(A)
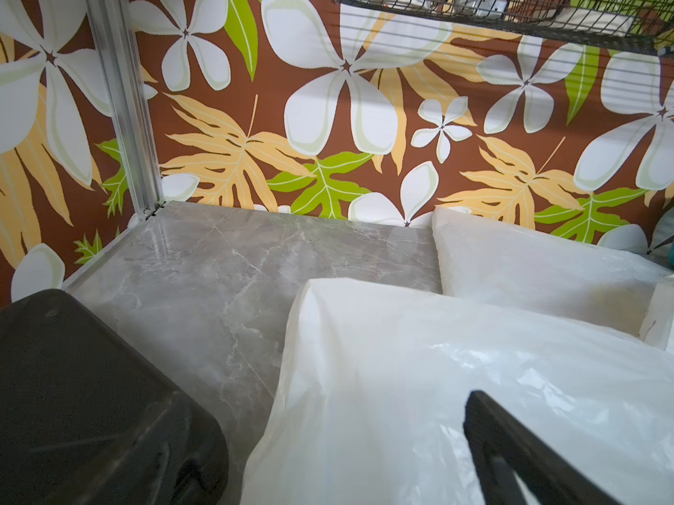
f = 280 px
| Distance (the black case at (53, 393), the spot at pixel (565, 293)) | 0.499 m. |
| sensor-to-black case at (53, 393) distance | 0.146 m. |
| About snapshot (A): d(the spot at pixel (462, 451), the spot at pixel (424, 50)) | 0.452 m. |
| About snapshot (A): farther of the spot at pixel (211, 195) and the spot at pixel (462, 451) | The spot at pixel (211, 195). |
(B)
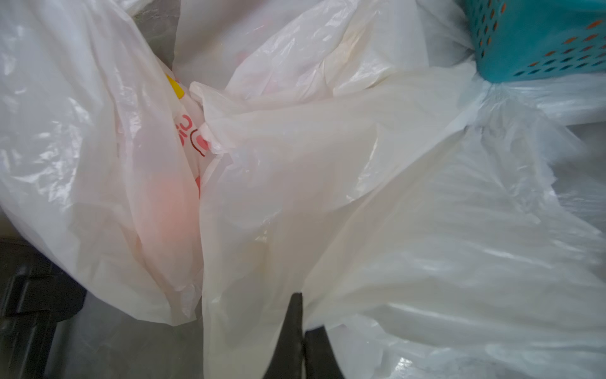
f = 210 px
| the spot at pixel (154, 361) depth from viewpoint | 0.214 m. |
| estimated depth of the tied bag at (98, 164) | 0.110 m. |
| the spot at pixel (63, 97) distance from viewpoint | 0.095 m. |
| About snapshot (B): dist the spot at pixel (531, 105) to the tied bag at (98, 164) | 0.302 m. |
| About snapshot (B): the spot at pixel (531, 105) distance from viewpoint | 0.171 m. |
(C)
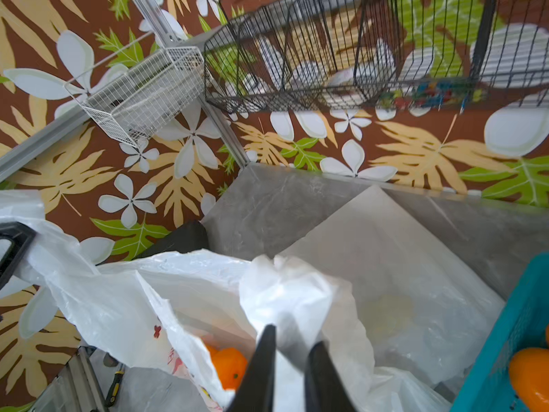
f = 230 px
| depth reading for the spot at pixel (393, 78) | 0.405 m. |
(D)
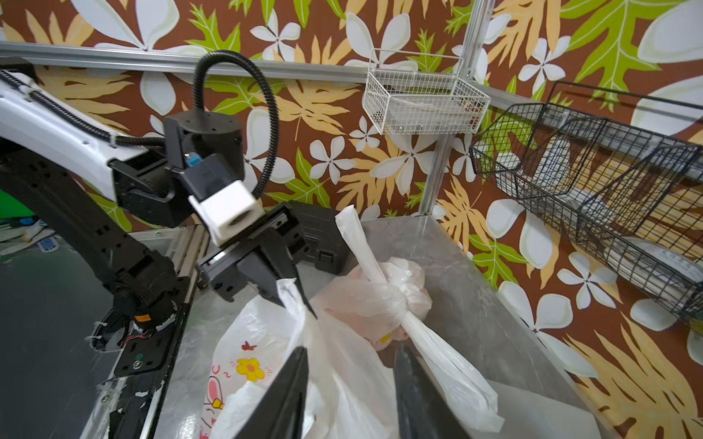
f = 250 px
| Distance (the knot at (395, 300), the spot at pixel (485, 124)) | 0.515 m. |
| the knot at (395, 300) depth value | 0.385 m. |
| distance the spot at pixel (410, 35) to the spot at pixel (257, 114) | 0.422 m. |
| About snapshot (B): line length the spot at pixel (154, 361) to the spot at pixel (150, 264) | 0.128 m. |
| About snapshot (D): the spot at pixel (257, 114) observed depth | 0.617 m. |
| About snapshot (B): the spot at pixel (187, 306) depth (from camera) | 0.191 m. |
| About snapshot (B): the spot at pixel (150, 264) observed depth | 0.160 m. |
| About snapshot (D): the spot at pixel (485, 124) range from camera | 0.641 m. |
